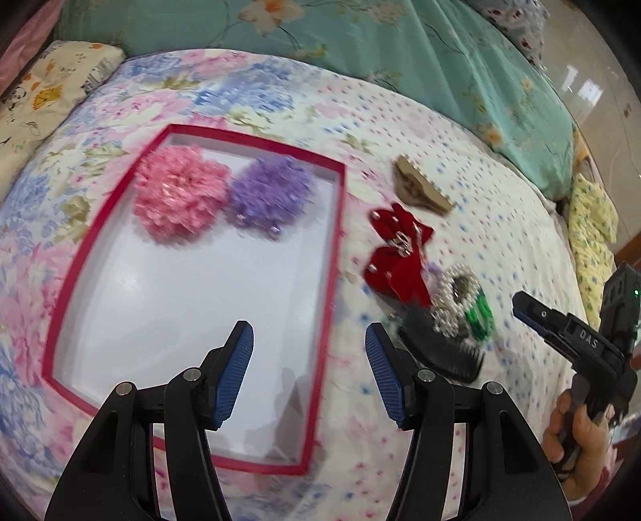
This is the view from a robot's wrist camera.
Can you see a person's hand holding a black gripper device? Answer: Yes, a hand is holding a black gripper device on the right.
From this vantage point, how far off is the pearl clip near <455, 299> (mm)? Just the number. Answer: 241
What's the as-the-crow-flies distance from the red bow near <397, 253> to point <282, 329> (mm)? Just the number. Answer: 140
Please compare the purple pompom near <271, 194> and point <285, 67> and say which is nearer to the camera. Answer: purple pompom near <271, 194>
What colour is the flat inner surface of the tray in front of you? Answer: White
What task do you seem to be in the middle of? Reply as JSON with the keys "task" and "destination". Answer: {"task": "sorting hair accessories", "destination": "tray"}
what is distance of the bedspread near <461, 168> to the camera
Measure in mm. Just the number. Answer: 390
